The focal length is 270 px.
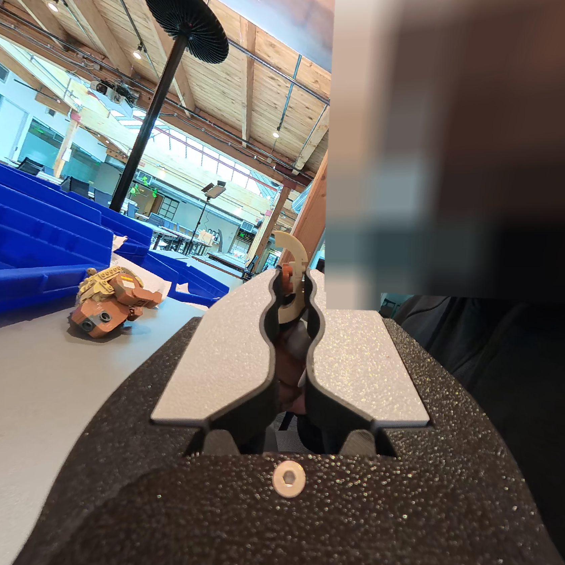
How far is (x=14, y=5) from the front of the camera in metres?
4.625

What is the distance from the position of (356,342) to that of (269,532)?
0.173ft

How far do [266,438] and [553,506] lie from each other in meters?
0.207

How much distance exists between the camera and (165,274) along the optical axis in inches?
31.54

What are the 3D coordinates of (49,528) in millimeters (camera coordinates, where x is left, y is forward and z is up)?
(40, 46, -42)

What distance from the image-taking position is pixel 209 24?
1334 mm

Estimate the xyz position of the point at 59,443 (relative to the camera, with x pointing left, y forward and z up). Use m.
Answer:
(0.136, 0.167, -0.100)

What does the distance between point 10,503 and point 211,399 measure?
14.8cm

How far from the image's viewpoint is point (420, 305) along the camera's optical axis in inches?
13.03

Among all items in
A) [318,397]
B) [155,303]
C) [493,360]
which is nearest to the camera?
[318,397]

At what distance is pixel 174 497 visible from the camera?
0.045 meters

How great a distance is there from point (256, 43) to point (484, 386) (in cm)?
450.4

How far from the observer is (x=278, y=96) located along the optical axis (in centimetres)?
433.6

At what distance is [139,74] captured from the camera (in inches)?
208.83

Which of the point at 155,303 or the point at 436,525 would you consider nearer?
the point at 436,525

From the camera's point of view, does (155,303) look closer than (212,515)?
No

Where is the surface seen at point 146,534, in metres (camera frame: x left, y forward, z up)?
(0.021, 0.041, -0.040)

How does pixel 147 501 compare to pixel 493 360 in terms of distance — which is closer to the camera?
pixel 147 501

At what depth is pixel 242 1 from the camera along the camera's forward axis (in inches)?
71.05

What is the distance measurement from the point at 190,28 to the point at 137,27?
13.248 feet

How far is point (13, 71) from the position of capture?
5360 mm

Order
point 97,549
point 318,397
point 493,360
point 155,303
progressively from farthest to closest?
point 155,303, point 493,360, point 318,397, point 97,549

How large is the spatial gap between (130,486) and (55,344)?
0.952 ft
